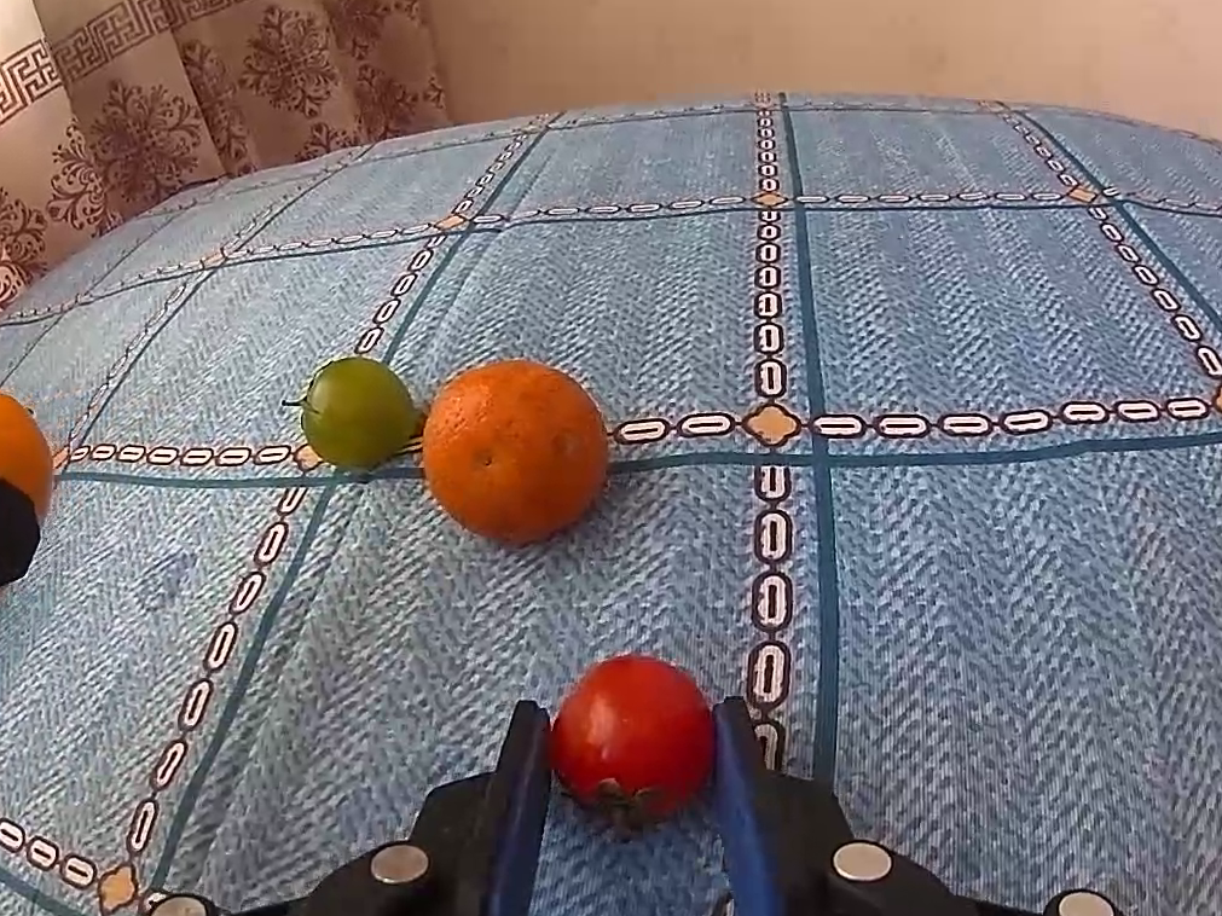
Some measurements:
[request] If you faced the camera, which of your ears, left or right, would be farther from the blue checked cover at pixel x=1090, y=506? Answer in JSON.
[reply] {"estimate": "right"}
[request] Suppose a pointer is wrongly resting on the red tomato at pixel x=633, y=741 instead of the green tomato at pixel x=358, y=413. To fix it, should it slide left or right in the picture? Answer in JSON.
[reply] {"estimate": "left"}
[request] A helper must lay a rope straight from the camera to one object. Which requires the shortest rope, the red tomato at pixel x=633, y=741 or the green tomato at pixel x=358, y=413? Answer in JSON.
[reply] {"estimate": "the red tomato"}
